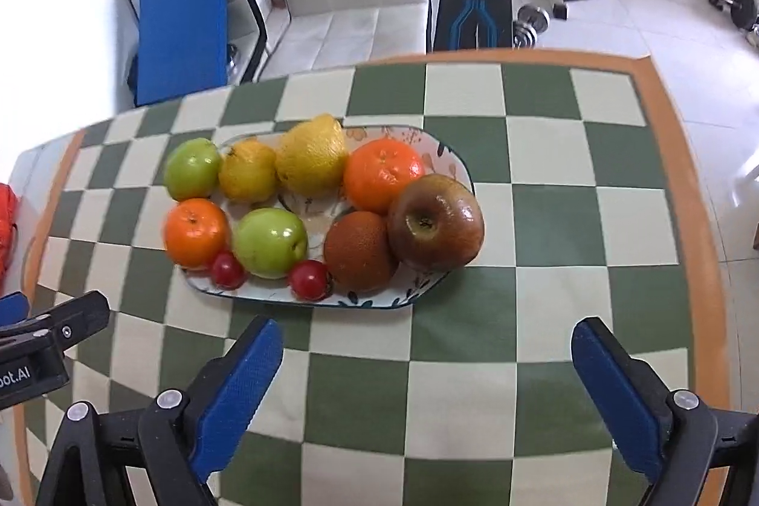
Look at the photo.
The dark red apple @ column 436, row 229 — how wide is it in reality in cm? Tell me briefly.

The dark red apple @ column 436, row 229: about 6.0 cm.

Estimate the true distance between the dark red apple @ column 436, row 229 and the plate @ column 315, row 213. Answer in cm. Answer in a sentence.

I get 13.4 cm.

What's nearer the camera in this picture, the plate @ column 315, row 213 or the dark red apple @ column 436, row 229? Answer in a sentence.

The dark red apple is nearer.

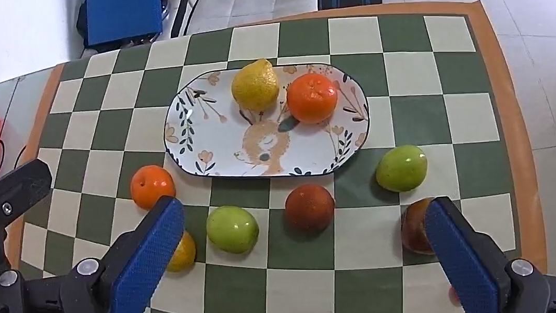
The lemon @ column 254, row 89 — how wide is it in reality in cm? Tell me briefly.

The lemon @ column 254, row 89: about 5.9 cm.

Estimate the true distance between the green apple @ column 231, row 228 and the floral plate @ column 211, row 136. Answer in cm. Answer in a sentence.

I get 14.3 cm.

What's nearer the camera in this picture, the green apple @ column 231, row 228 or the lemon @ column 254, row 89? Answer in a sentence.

The green apple is nearer.

